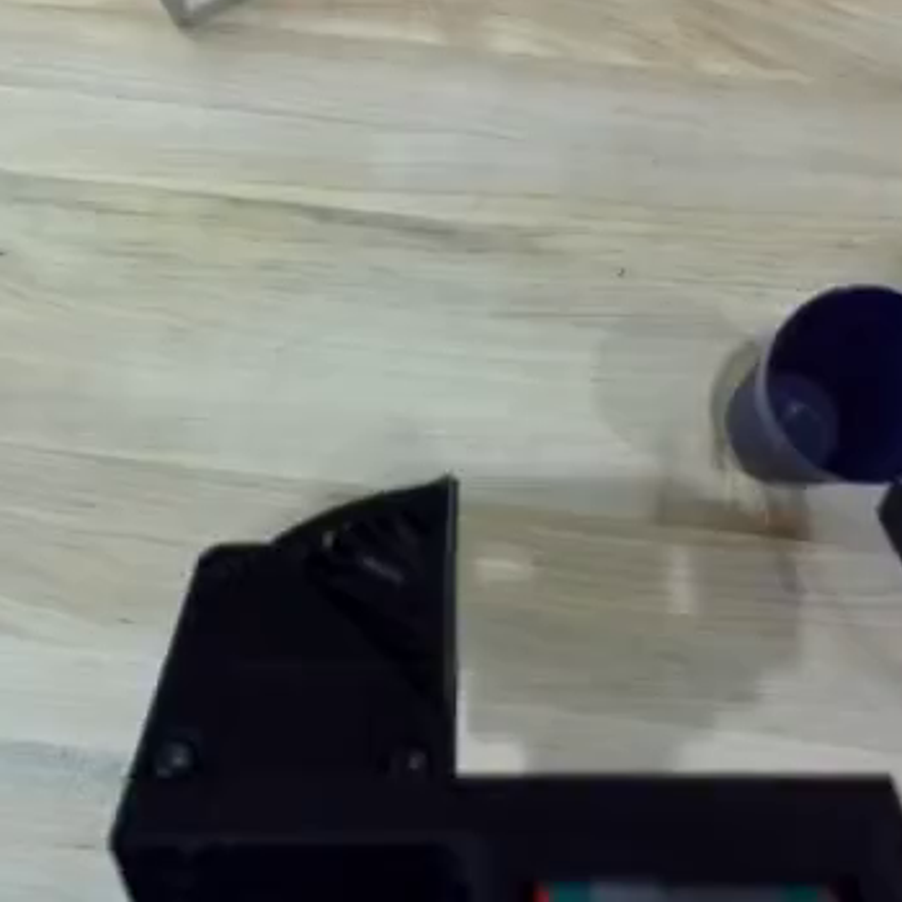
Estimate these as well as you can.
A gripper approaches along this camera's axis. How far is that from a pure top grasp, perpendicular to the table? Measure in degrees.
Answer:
9°
